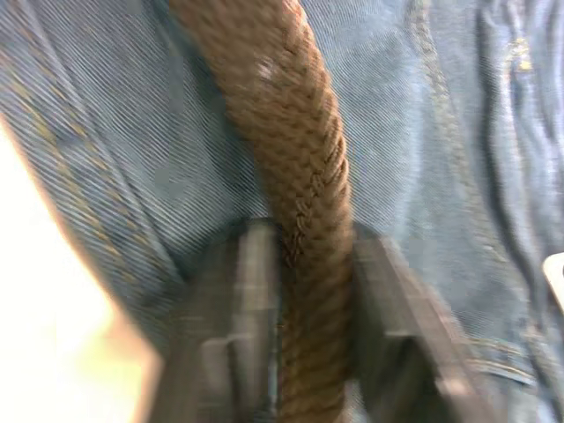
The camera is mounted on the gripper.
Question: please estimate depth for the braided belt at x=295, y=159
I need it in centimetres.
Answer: About 7.7 cm.

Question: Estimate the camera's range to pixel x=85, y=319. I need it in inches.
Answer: About 3.0 in.

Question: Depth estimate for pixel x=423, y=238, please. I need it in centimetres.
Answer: About 12.9 cm.

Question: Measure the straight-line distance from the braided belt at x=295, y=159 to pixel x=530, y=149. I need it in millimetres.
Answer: About 158 mm.

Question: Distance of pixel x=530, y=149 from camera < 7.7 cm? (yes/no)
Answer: No.

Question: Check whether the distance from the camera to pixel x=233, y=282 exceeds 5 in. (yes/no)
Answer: No.

